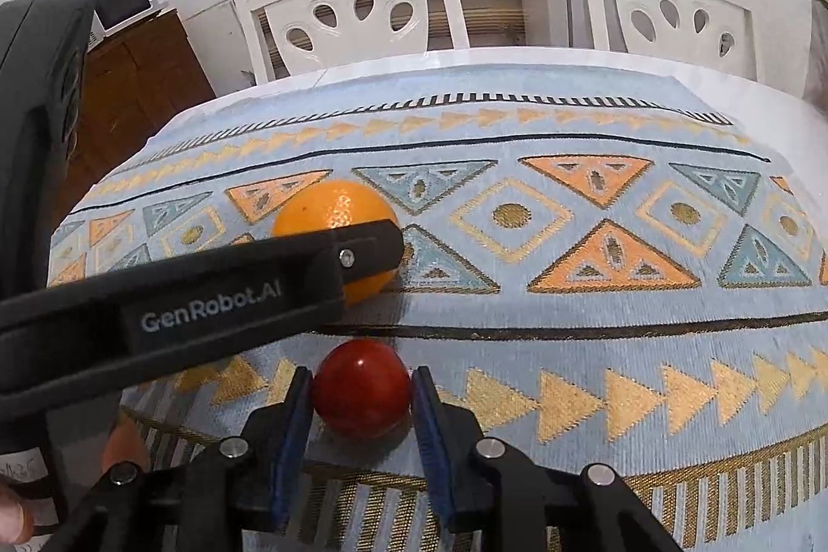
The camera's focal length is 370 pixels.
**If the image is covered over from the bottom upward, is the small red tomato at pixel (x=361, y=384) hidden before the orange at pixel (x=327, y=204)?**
Yes

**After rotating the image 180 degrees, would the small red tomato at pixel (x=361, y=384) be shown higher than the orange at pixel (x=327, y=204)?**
Yes

